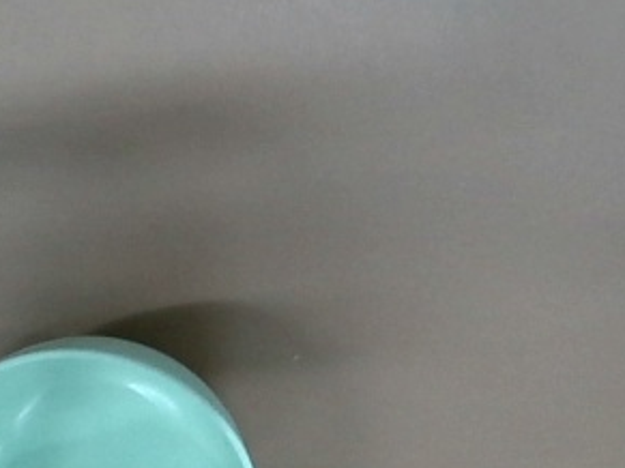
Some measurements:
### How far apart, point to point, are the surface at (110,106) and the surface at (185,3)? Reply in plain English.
The 3D distance between the surface at (110,106) and the surface at (185,3) comes to 2.0 inches.

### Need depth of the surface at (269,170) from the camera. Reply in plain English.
The distance between the camera and the surface at (269,170) comes out to 13.1 inches.

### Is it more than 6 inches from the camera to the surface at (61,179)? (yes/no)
Yes

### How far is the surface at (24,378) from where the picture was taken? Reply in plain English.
The depth of the surface at (24,378) is 13.2 inches.

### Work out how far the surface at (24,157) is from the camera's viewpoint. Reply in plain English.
In this image, the depth of the surface at (24,157) is roughly 12.9 inches.

